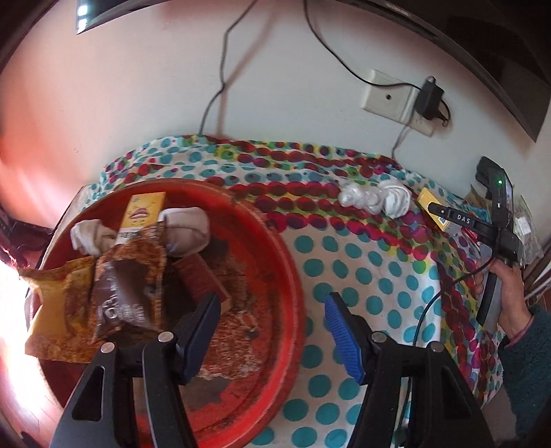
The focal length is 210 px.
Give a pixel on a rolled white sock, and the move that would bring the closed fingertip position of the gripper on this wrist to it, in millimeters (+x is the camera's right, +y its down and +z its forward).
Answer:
(186,234), offset (-87, -38, 74)

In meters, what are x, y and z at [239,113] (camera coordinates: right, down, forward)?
(-0.061, -0.234, 0.348)

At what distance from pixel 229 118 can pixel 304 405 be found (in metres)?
0.452

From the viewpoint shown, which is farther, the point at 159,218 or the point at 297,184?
the point at 297,184

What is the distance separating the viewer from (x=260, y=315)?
0.201 meters

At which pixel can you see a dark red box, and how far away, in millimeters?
(203, 276), 189 millimeters

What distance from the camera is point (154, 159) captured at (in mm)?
319

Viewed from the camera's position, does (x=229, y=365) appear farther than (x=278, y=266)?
No

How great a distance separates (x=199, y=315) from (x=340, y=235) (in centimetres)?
23.1

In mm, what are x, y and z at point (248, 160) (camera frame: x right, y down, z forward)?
(-42, -137, 355)

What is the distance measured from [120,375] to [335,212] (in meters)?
0.305

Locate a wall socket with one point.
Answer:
(389,98)

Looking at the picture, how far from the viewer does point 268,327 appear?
0.194 metres

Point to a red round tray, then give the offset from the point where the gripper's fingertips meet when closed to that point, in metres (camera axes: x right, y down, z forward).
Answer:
[276, 241], offset (0.004, -0.031, 0.080)

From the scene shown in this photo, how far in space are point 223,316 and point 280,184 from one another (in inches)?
8.41

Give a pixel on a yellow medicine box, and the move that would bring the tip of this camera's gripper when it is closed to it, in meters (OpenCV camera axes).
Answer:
(143, 210), offset (-0.157, -0.069, 0.093)

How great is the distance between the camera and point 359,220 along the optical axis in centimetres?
29.9

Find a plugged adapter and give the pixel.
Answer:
[429, 100]

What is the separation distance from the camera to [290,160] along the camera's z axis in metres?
0.365

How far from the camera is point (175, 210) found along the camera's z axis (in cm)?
21.2

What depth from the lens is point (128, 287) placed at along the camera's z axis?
0.410 feet

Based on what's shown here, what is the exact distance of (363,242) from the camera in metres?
0.274

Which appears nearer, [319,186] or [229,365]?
[229,365]
